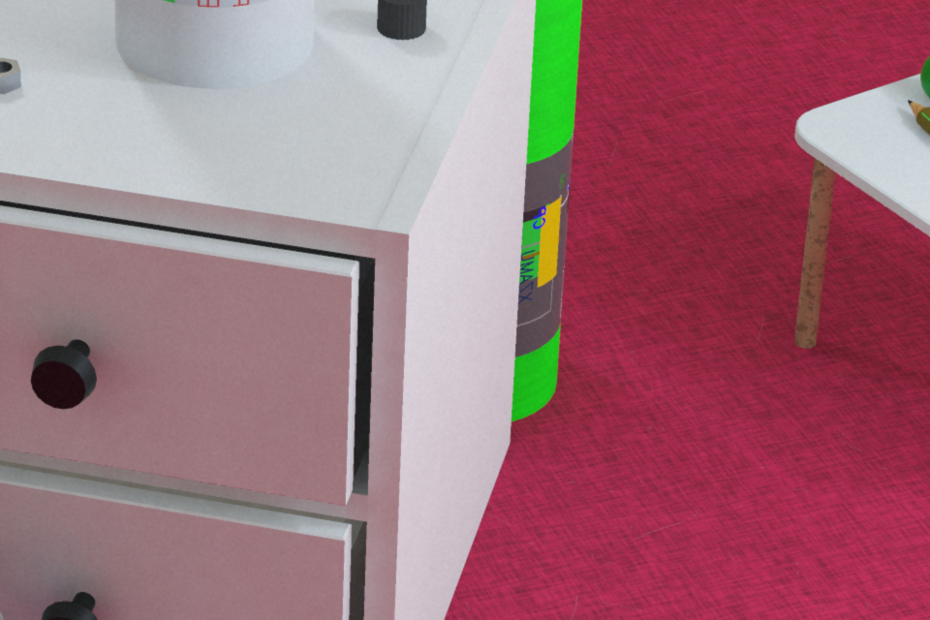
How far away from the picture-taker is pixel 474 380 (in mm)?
1640

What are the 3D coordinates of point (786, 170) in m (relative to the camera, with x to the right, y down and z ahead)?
(0.187, -0.081, 2.027)

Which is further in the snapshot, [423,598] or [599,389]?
[599,389]

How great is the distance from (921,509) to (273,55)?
0.45 metres

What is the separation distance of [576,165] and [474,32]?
1.532 ft

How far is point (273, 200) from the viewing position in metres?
1.44

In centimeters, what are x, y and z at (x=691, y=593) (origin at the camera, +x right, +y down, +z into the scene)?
(11.0, 13.7, 168.6)

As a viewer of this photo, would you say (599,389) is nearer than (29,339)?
No

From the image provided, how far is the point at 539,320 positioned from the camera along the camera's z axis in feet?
5.83

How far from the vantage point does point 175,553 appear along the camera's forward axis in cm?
151.7

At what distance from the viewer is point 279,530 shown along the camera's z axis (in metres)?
1.50

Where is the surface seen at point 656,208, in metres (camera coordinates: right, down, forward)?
(0.109, -0.058, 1.986)

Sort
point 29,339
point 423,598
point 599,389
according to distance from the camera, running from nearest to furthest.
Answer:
1. point 29,339
2. point 423,598
3. point 599,389

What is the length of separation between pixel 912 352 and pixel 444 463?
0.38 metres

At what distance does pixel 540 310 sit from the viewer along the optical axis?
1774 millimetres

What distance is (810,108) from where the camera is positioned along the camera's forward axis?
6.857ft

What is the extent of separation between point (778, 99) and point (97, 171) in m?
0.74

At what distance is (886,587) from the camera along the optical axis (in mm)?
1697

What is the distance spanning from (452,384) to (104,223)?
0.21 m

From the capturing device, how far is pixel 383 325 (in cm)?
144.2

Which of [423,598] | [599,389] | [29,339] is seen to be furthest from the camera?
[599,389]

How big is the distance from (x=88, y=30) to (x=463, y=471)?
280 mm
